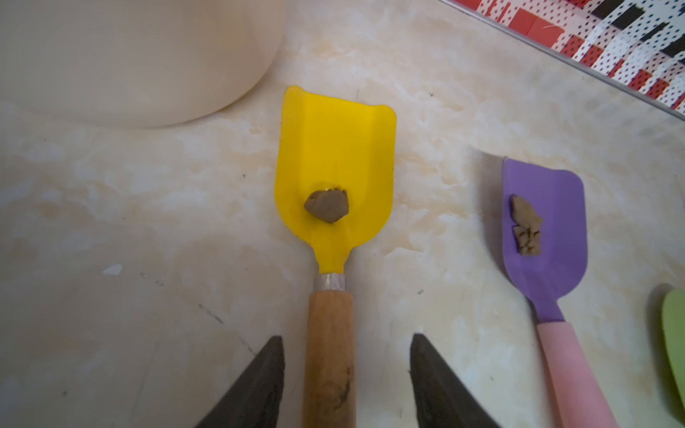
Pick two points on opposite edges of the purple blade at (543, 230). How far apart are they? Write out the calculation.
Physical size ≈ 10.0 cm
Endpoints: (543, 167), (545, 322)
Apparent size = √((545 − 543)² + (322 − 167)²) = 155 px
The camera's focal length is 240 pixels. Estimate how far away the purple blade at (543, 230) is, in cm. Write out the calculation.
Distance from the camera = focal length × physical size ÷ apparent size = 240 × 10.0 ÷ 155 = 15.5 cm
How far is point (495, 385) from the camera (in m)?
0.135
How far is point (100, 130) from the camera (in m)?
0.131
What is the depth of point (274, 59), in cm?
17.6
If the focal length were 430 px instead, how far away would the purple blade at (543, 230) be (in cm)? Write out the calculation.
Distance from the camera = focal length × physical size ÷ apparent size = 430 × 10.0 ÷ 155 = 27.7 cm
